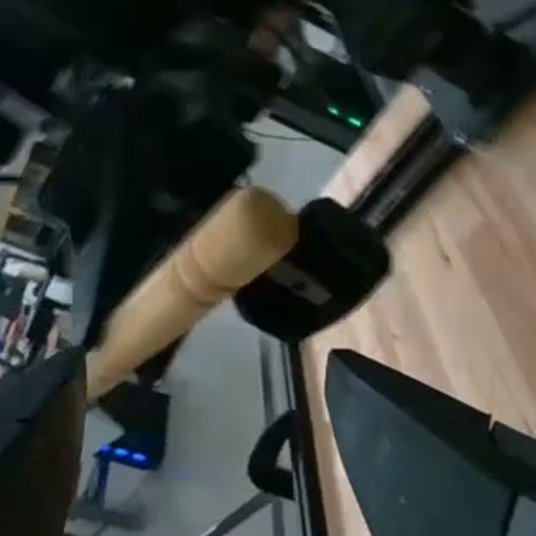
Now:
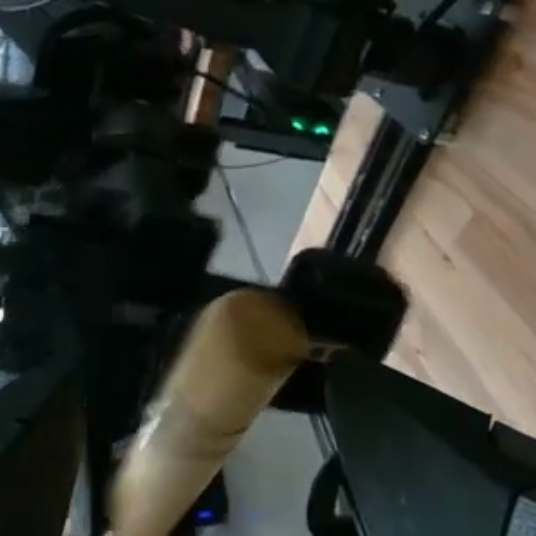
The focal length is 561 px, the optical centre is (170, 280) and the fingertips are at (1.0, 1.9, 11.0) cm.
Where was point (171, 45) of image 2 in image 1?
out of view
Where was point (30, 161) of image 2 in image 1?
[114, 40]
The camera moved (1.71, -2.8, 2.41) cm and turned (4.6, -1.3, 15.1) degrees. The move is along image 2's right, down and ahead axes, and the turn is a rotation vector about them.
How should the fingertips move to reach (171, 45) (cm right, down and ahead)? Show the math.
In image 1: out of view, so can't triangulate
Depth by eye: about 28.4 cm
Right of the camera = (x - centre x) * depth / focal length = (171 - 170) * 28.4 / 561 = 0.1 cm
Down from the camera = (y - centre y) * depth / focal length = (45 - 280) * 28.4 / 561 = -11.9 cm
From the fingertips = (right, down, depth) - fingertips = (0.1, -11.9, 28.4) - (1.0, 1.9, 11.0) = (-0.9, -13.8, 17.4) cm
Between the fingers? no
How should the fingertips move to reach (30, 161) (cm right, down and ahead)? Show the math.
In image 1: (114, 40)
Lens distortion: small
With the camera's turn undone = (114, 40) rotated by (-4.6, 1.3, -15.1) degrees = (75, 112)
Shift in y = 112 - 161 = -49 px
Pixels from centre = 112 - 280 = -168 px
Depth = (focal length * move down - pixels from centre * move ahead) / shift = (561 * (-2.8) - (-168) * 2.41) / (-49) = (-1570.8 - (-404.88)) / (-49) = -1165.92 / (-49) = 23.8 cm
Right of the camera = (x - centre x) * depth / focal length = (30 - 170) * 23.8 / 561 = -5.9 cm
Down from the camera = (y - centre y) * depth / focal length = (161 - 280) * 23.8 / 561 = -5.0 cm
From the fingertips = (right, down, depth) - fingertips = (-5.9, -5.0, 23.8) - (1.0, 1.9, 11.0) = (-6.9, -6.9, 12.8) cm
Between the fingers? no
